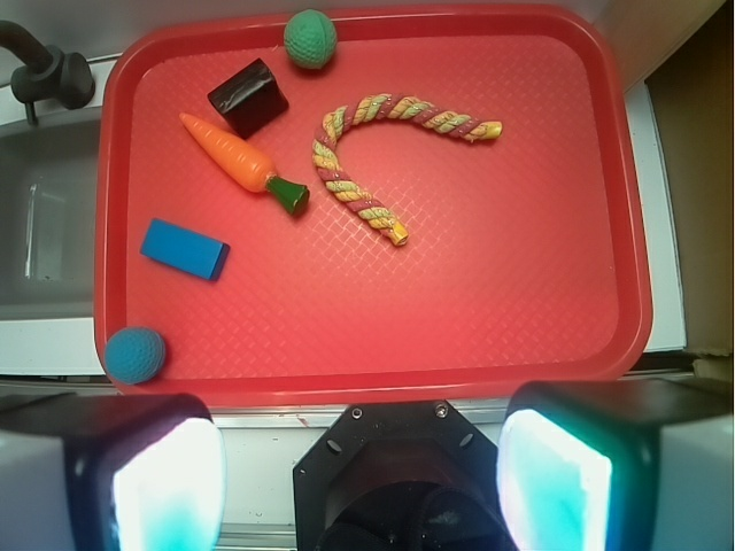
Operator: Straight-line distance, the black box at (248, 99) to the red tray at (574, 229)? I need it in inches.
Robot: 10.3 inches.
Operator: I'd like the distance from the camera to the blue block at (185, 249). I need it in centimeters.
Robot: 27.9 centimeters.
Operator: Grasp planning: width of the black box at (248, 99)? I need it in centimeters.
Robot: 4.6 centimeters.
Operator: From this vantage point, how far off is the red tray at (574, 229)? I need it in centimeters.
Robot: 28.4 centimeters.
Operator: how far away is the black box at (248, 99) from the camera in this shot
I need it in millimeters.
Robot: 267 millimeters.
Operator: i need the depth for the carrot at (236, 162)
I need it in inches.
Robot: 11.0 inches.
